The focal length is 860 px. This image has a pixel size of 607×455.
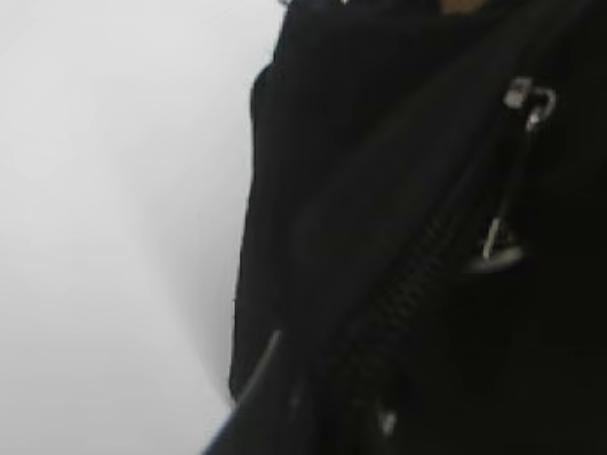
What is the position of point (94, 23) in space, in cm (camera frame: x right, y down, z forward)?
(-8.3, -8.1, 34.2)

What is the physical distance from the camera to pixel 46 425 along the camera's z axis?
262mm

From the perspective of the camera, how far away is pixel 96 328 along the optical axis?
0.907 feet

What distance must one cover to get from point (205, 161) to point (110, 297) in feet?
0.189

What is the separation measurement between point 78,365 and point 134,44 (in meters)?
0.130

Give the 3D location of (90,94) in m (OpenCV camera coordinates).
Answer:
(-0.080, -0.050, 0.324)

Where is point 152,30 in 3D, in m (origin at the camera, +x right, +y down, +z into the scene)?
(-0.060, -0.078, 0.338)

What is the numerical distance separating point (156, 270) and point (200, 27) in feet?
0.350

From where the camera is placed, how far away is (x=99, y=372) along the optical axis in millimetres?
269

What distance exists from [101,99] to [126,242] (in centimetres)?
6.3

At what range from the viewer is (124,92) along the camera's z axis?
32.3cm

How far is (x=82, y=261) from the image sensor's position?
289 mm

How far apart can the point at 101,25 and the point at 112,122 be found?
50mm

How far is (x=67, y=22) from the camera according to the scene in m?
0.344

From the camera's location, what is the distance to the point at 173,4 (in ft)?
1.131

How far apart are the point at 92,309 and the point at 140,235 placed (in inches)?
1.14

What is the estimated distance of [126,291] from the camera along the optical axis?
0.283 m

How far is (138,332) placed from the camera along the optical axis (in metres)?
0.275
